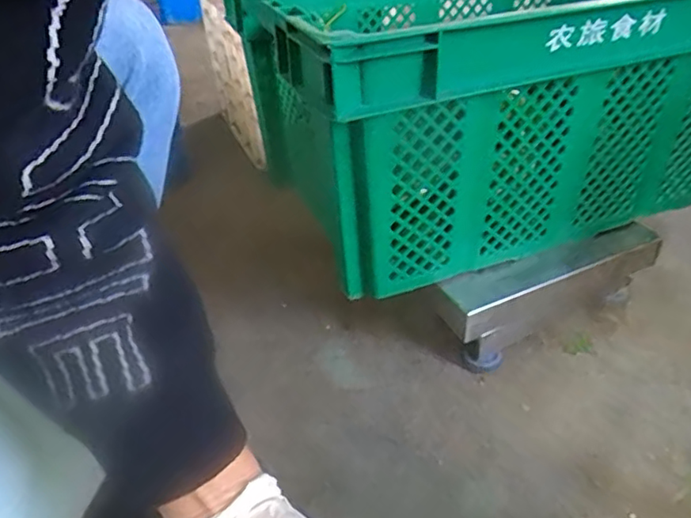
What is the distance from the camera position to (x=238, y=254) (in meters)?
0.951

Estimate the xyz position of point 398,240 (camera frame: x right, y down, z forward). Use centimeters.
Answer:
(5.6, -2.1, 62.8)

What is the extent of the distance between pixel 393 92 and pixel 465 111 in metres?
0.095

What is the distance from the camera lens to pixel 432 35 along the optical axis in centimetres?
48.4

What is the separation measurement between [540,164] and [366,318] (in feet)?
1.050

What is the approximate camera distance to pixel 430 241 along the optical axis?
0.654 metres

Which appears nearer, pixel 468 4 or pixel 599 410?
pixel 599 410

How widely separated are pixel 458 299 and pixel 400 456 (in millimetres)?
179

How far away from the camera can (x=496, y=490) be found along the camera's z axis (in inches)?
23.59

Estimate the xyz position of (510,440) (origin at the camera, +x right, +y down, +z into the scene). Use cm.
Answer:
(17.8, 19.4, 64.4)

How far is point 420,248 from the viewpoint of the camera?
0.655 m

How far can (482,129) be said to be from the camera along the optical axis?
588 millimetres

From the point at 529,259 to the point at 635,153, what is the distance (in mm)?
179

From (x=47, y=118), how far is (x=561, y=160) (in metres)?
0.539

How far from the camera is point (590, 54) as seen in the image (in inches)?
23.09

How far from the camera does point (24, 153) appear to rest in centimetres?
26.4

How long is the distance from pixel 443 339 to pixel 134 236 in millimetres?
494

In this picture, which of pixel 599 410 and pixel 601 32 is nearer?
pixel 601 32

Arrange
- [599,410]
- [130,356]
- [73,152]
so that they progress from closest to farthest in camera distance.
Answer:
1. [73,152]
2. [130,356]
3. [599,410]

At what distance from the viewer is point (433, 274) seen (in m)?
0.676

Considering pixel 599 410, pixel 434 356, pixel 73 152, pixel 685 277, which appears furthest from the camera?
pixel 685 277

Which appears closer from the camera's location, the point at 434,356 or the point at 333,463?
the point at 333,463

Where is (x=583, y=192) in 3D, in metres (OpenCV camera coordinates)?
(0.286, -0.080, 0.706)
